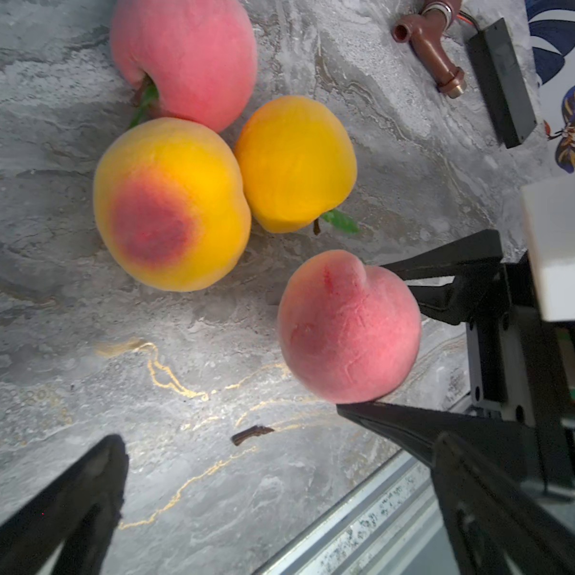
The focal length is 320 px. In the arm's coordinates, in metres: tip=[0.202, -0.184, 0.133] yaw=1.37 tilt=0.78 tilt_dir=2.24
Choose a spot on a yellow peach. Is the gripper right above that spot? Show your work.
Yellow peach: at (170, 204)
Spot straight below the gripper: (175, 376)
Error right in the picture: about -0.022 m
Error up in the picture: about 0.081 m
Picture right, in the arm's axes = (cos(yaw), sin(yaw)) = (cos(1.37), sin(1.37)) = (0.199, 0.980)
Picture up, in the arm's axes = (-sin(yaw), cos(yaw)) = (-0.980, 0.199)
Move = error right * picture right + error up * picture up = -0.022 * (0.199, 0.980) + 0.081 * (-0.980, 0.199) = (-0.084, -0.005) m
Goal = tip + move = (0.202, -0.184) + (-0.084, -0.005) = (0.118, -0.189) m
Length of the move = sqrt((-0.084)^2 + (-0.005)^2) = 0.084 m
Lined up (within 0.02 m)? 0.084 >= 0.02, so no
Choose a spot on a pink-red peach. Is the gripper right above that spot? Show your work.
Pink-red peach: at (343, 324)
Spot straight below the gripper: (175, 376)
Error right in the picture: about 0.052 m
Error up in the picture: about 0.032 m
Picture right, in the arm's axes = (cos(yaw), sin(yaw)) = (cos(1.37), sin(1.37)) = (0.199, 0.980)
Picture up, in the arm's axes = (-sin(yaw), cos(yaw)) = (-0.980, 0.199)
Move = error right * picture right + error up * picture up = 0.052 * (0.199, 0.980) + 0.032 * (-0.980, 0.199) = (-0.021, 0.057) m
Goal = tip + move = (0.202, -0.184) + (-0.021, 0.057) = (0.181, -0.127) m
Length of the move = sqrt((-0.021)^2 + 0.057^2) = 0.061 m
Lined up (within 0.02 m)? 0.061 >= 0.02, so no
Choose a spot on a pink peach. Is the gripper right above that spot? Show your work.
Pink peach: at (185, 61)
Spot straight below the gripper: (175, 376)
Error right in the picture: about -0.015 m (as if seen from straight overhead; perspective puts the point's pixel right of the landing spot)
Error up in the picture: about 0.149 m
Picture right, in the arm's axes = (cos(yaw), sin(yaw)) = (cos(1.37), sin(1.37)) = (0.199, 0.980)
Picture up, in the arm's axes = (-sin(yaw), cos(yaw)) = (-0.980, 0.199)
Move = error right * picture right + error up * picture up = -0.015 * (0.199, 0.980) + 0.149 * (-0.980, 0.199) = (-0.149, 0.015) m
Goal = tip + move = (0.202, -0.184) + (-0.149, 0.015) = (0.053, -0.169) m
Length of the move = sqrt((-0.149)^2 + 0.015^2) = 0.150 m
Lined up (within 0.02 m)? 0.150 >= 0.02, so no
